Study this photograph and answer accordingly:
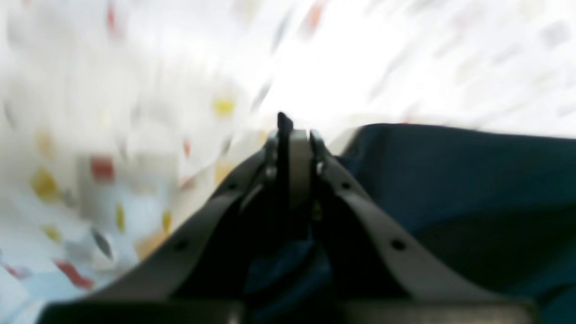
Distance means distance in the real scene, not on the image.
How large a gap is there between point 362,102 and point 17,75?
166mm

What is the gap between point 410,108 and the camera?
0.144 meters

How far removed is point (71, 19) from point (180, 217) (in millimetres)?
106

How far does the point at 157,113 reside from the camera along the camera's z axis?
0.130 meters

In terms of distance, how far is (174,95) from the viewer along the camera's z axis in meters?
0.130

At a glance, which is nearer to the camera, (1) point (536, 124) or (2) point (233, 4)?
(2) point (233, 4)

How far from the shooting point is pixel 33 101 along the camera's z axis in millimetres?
121

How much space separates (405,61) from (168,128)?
0.428 feet

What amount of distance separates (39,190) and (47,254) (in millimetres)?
34

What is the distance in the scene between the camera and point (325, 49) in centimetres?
13.4

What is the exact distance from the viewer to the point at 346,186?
0.089 m

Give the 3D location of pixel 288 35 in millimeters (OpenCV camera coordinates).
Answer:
(0, -64, 131)

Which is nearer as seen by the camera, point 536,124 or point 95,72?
point 95,72

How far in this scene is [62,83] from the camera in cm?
12.2

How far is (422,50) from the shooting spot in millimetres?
139

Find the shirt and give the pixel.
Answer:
(459, 188)

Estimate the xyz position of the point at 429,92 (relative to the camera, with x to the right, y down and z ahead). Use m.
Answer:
(0.079, -0.039, 0.143)
